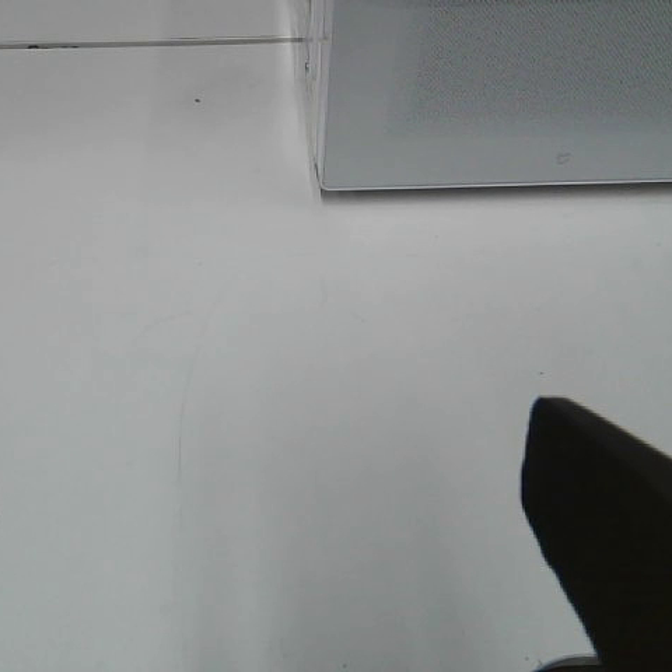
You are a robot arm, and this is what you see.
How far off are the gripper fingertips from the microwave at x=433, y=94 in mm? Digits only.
395

